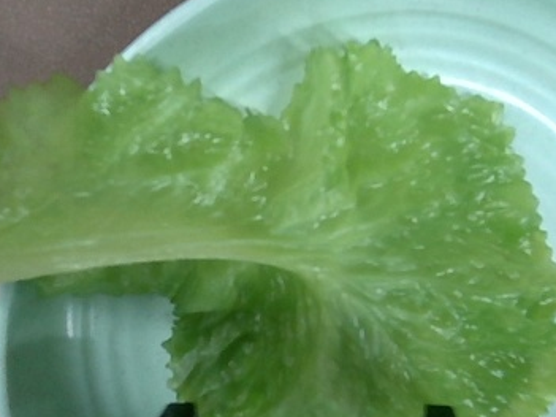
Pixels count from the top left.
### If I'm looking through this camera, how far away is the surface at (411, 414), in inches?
about 5.9 in

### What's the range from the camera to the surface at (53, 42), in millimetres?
about 157 mm

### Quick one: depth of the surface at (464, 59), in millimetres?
about 147 mm

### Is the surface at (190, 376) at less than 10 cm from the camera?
no

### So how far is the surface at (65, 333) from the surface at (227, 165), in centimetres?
about 5.6 cm

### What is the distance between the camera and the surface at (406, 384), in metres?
about 0.149 m

